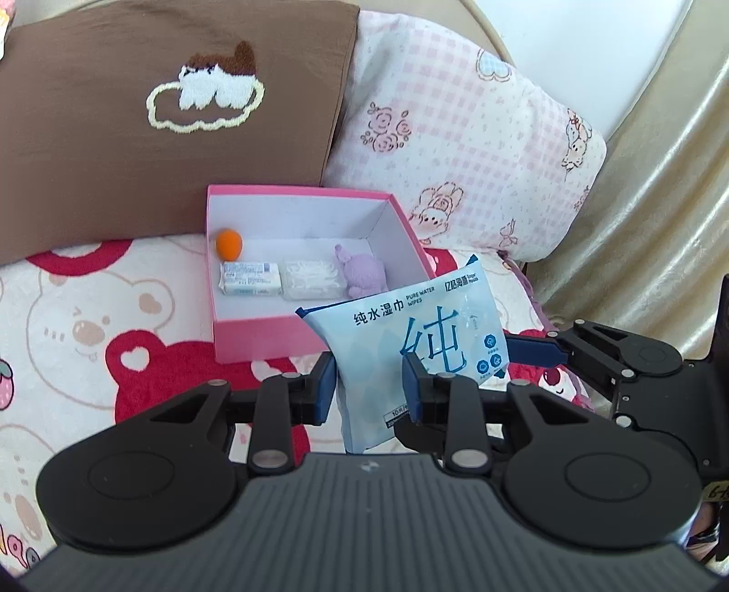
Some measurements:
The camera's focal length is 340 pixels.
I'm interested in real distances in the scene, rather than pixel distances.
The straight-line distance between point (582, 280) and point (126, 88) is 1146 mm.
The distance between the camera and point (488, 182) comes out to 596 mm.
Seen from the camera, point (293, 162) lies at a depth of 449 mm.
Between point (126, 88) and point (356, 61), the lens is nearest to point (126, 88).
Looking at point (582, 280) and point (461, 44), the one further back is point (582, 280).
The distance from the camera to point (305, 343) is 402 mm.
